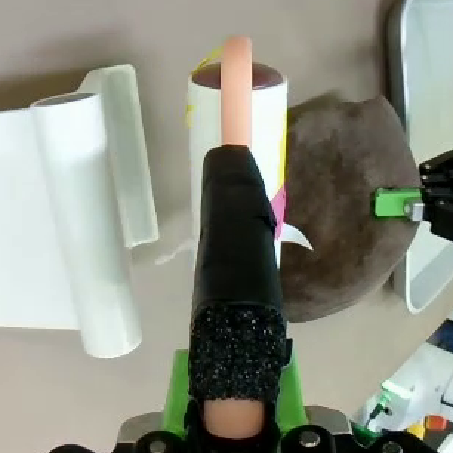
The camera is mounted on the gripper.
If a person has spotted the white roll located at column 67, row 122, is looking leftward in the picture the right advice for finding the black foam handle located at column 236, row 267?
no
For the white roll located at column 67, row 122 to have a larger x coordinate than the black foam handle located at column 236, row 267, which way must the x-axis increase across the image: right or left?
left
